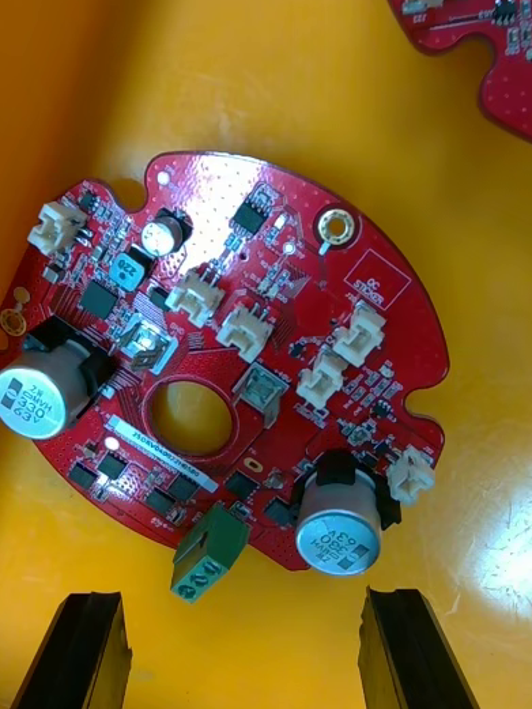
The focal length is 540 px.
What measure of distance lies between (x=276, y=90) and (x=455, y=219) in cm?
4.2

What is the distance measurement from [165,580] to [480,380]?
91 millimetres

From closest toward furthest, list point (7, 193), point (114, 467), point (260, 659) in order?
point (7, 193)
point (114, 467)
point (260, 659)

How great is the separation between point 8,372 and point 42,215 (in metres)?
0.029

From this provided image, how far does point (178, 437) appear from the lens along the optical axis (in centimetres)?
11.8

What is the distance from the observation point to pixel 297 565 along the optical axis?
0.125 metres

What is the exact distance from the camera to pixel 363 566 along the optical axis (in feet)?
0.331

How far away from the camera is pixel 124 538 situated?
0.133 meters

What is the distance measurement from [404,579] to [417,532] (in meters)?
0.014

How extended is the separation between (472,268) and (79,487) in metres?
0.101

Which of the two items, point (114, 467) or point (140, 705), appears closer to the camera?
point (114, 467)

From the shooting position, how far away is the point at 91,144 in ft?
0.346

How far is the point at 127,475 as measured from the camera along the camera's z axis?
123mm

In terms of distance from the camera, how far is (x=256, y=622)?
13.8cm

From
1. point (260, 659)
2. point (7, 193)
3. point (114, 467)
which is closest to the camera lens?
point (7, 193)

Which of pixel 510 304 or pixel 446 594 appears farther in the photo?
pixel 446 594

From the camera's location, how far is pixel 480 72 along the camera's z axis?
0.097m

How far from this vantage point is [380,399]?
4.09 inches

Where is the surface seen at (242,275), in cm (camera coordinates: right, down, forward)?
(-0.4, -1.4, 9.8)

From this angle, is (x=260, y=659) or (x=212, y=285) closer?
(x=212, y=285)

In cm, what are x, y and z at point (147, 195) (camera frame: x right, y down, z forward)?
(-2.1, -2.8, 9.5)

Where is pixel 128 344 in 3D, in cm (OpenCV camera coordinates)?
(-2.8, -0.2, 10.7)

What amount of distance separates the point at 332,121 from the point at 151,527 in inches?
3.88
